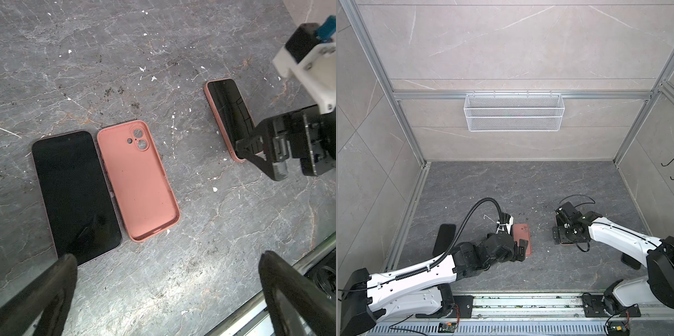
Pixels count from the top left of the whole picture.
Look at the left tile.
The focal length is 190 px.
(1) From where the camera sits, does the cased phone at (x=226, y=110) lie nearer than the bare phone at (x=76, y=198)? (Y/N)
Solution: N.
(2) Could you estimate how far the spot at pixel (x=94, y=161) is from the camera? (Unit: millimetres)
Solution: 248 mm.
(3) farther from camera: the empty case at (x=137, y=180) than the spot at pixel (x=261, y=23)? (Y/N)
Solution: N.
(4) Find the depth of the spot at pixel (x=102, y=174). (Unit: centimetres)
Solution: 24.8 cm.
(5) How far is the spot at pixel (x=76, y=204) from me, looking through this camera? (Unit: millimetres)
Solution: 231 mm.
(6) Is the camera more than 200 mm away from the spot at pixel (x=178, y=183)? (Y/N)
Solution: Y.
